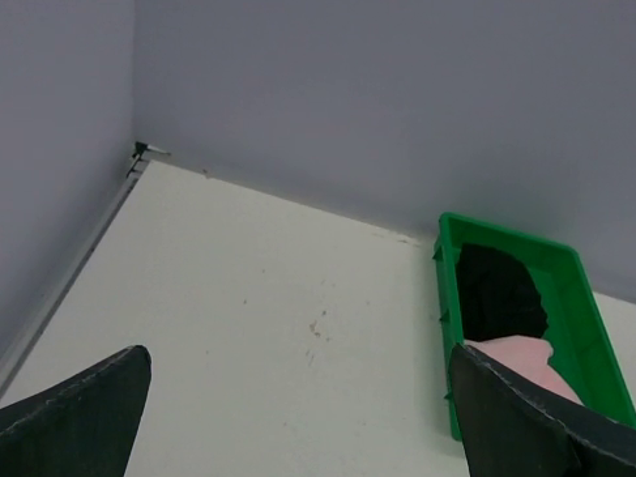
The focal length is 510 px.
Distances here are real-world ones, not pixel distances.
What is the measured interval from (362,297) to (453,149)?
0.27 m

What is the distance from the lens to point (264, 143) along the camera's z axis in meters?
0.81

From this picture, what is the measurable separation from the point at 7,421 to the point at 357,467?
51.5 cm

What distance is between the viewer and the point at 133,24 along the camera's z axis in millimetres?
713

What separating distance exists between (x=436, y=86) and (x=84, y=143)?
0.47m

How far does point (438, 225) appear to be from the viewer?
86.2 cm

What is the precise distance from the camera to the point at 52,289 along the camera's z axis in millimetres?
615

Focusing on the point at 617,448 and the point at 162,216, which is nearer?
the point at 617,448

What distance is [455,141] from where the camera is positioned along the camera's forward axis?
0.76m

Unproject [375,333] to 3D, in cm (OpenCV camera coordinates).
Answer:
(7.8, 12.9, 68.3)

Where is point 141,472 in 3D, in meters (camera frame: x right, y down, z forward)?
(-0.173, 0.229, 0.488)

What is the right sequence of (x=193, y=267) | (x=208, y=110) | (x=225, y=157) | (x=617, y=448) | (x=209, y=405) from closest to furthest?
(x=617, y=448)
(x=209, y=405)
(x=193, y=267)
(x=208, y=110)
(x=225, y=157)

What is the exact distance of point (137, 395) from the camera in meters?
0.14

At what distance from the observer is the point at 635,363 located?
2.534 ft

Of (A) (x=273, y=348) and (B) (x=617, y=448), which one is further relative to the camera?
(A) (x=273, y=348)

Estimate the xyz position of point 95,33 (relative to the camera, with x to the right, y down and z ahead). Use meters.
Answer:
(-0.257, -0.237, 0.609)

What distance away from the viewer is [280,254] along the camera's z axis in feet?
2.43

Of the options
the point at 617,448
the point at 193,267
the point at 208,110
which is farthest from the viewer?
the point at 208,110

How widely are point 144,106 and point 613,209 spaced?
755 mm

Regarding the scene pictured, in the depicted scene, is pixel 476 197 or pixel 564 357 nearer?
pixel 564 357

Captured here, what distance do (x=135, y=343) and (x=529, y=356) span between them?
501mm

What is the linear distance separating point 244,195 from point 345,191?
0.541 feet

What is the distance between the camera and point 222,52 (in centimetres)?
72.6
